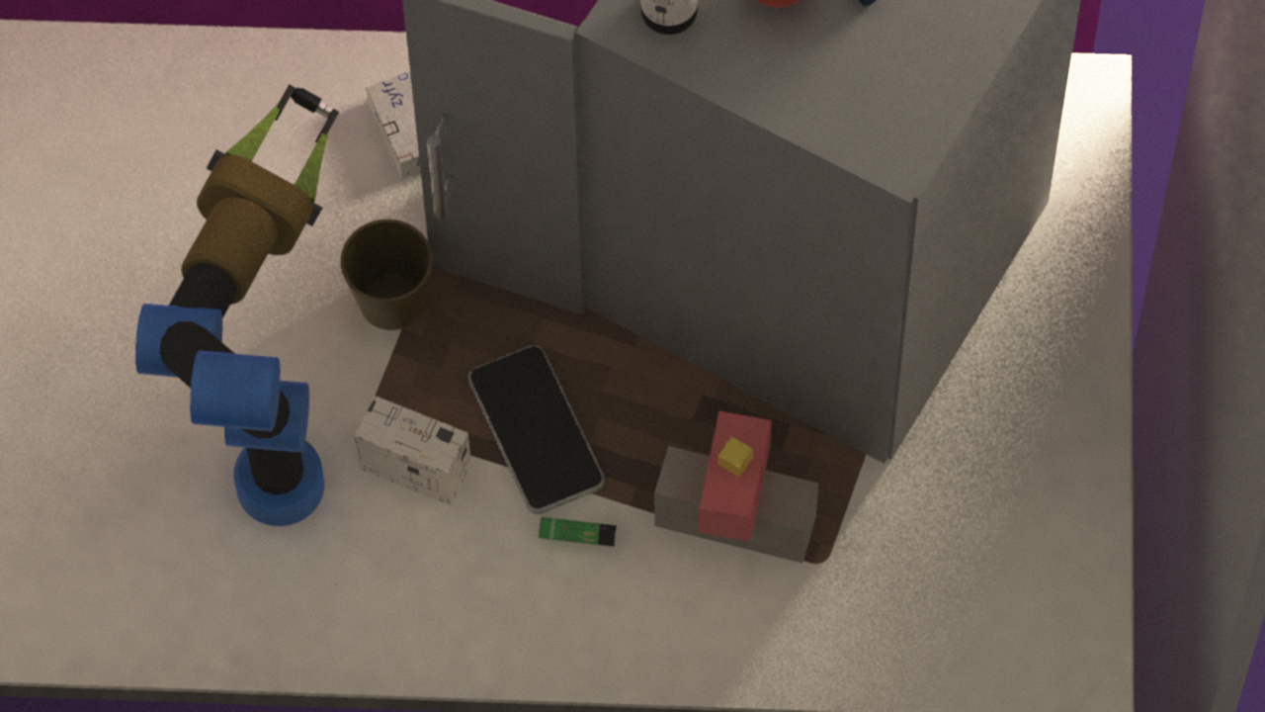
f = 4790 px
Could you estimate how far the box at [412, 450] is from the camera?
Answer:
4.03 metres
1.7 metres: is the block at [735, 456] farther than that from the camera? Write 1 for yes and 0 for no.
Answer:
1
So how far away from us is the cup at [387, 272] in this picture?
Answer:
4.17 metres
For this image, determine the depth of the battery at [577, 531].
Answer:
4.06 metres
